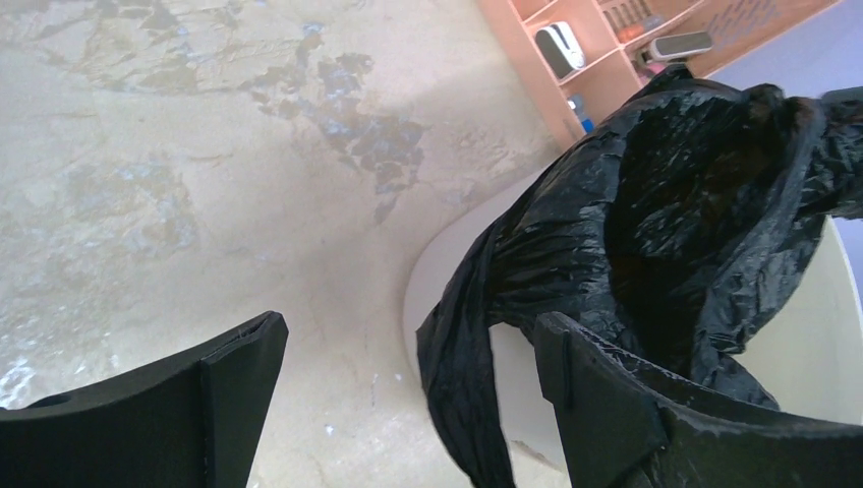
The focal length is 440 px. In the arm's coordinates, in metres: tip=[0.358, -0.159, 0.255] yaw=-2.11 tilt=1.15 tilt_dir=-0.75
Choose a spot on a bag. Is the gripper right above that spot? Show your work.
Bag: pixel (654, 241)
Spot straight below the gripper: (301, 350)
Error right in the image ≈ 0.179 m
Error up in the image ≈ 0.062 m
Image right, in the arm's axes = (cos(yaw), sin(yaw)) = (cos(-2.11), sin(-2.11)) = (-0.513, -0.858)
Image up, in the arm's axes = (-sin(yaw), cos(yaw)) = (0.858, -0.513)
Move = error right * image right + error up * image up = 0.179 * (-0.513, -0.858) + 0.062 * (0.858, -0.513) = (-0.039, -0.185) m
New position = tip + move = (0.358, -0.159) + (-0.039, -0.185) = (0.319, -0.344) m
Distance to move = sqrt((-0.039)^2 + (-0.185)^2) = 0.189 m
Lined up (within 0.02 m)? 0.189 >= 0.02, so no
